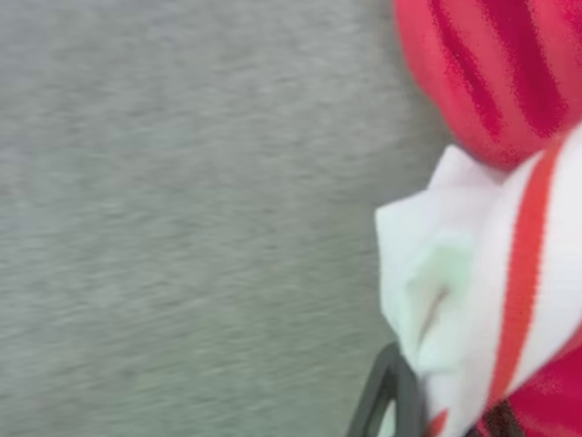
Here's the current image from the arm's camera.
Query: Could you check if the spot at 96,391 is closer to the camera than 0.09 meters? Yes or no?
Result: No
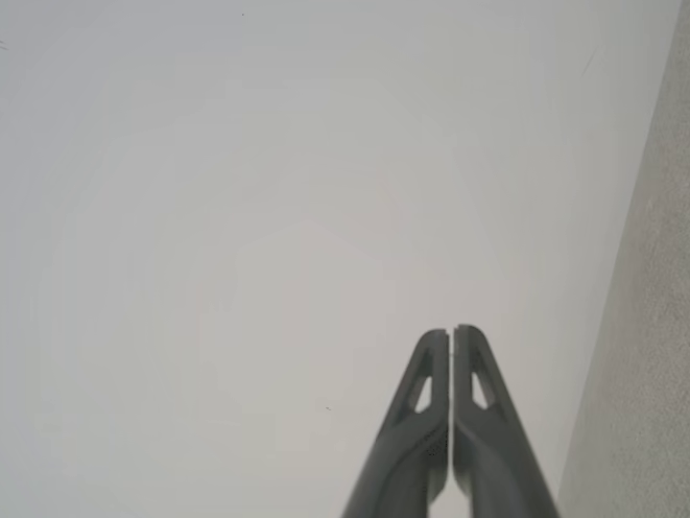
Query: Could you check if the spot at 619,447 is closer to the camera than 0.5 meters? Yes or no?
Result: Yes
